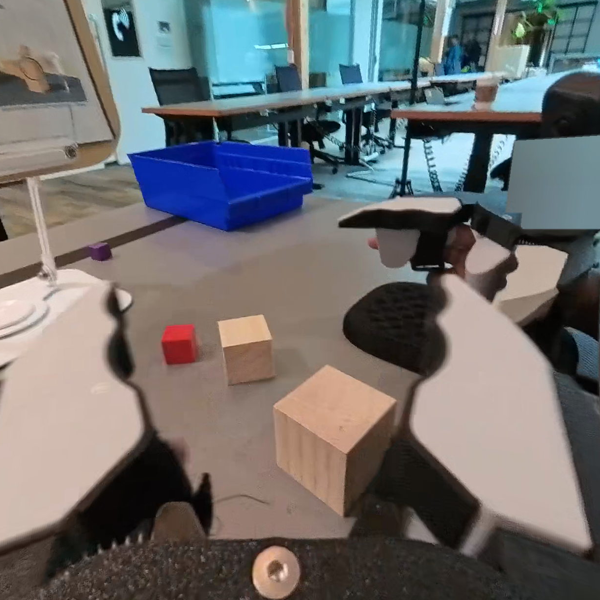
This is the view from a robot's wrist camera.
Prompt: Determine the distance from the surface at <159, 234> to the surface at <37, 282>. Reply in plain English.
Response: approx 20.5 cm

Prompt: What's the range from the camera to the surface at <37, 282>? Reply in plain English.
Response: Roughly 47.9 cm.

Prompt: Range to the surface at <222, 392>? Reply in plain English.
Response: It's roughly 30.8 cm from the lens.

Prompt: depth of the surface at <480, 178>
Reply in plain English.
Response: The depth is 169.8 cm.

